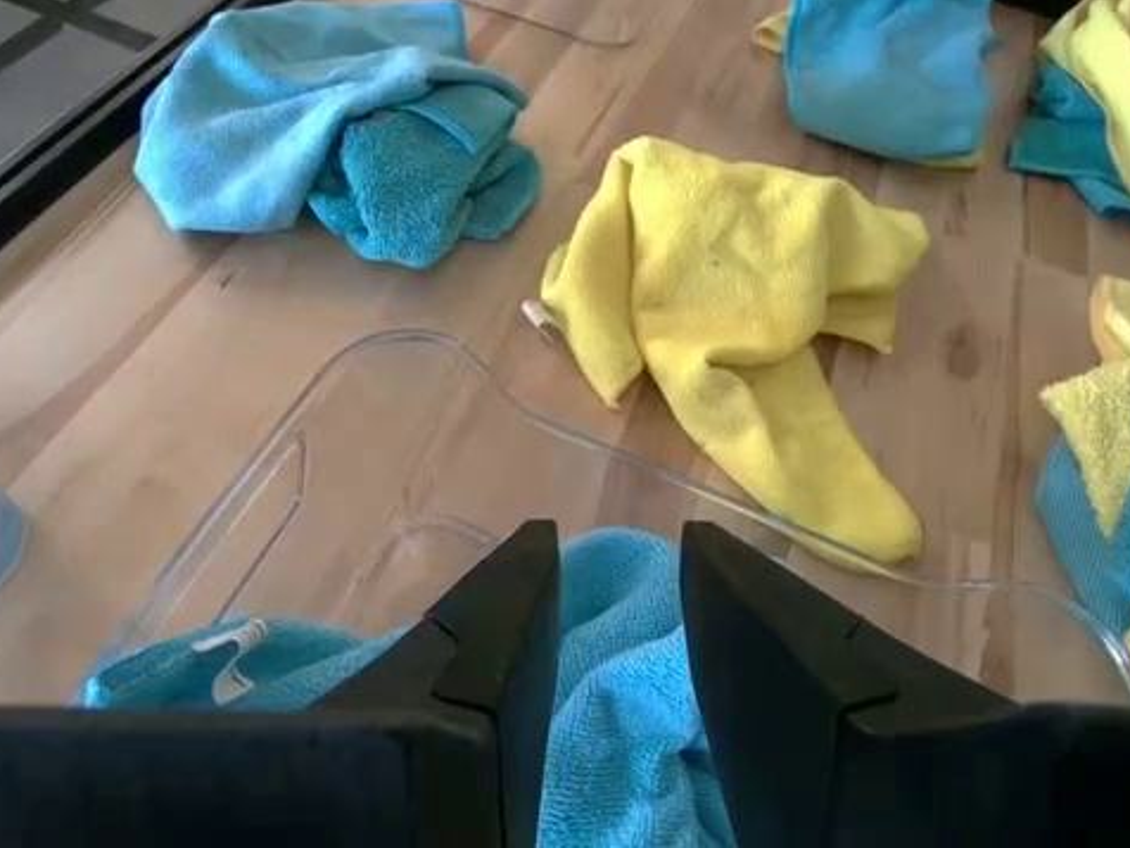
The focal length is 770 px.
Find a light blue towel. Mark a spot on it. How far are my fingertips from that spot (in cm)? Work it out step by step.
Where the fingertips would meet: pixel (629, 562), depth ≈ 11.0 cm
Light blue towel: pixel (889, 91), depth ≈ 47.8 cm
Forward = object depth - fingertip depth = 47.8 - 11.0 = 36.8 cm
Right of the fingertips ≈ 19.7 cm
Down from the fingertips ≈ -22.9 cm
Total distance = √(forward² + right² + down²) = √(36.8² + 19.7² + (-22.9)²) = 47.6 cm
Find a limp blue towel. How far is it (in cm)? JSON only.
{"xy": [630, 777], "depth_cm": 23.5}
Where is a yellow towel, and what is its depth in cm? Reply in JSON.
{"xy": [729, 257], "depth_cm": 38.2}
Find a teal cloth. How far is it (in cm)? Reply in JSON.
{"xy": [1062, 134], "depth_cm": 51.2}
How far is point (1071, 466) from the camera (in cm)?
34.9
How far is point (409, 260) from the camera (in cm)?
37.9
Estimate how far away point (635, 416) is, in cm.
36.8
